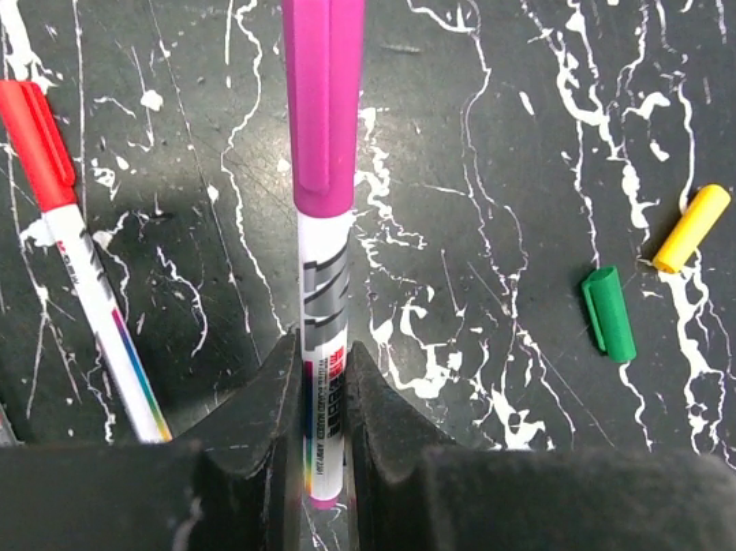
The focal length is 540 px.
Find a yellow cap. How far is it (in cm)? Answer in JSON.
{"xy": [710, 203], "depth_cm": 22.9}
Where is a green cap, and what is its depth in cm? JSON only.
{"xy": [604, 295], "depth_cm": 22.1}
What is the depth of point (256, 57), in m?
0.185
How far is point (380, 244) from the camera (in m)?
0.204
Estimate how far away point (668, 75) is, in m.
0.228
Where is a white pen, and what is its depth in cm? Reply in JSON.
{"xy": [23, 108], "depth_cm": 15.9}
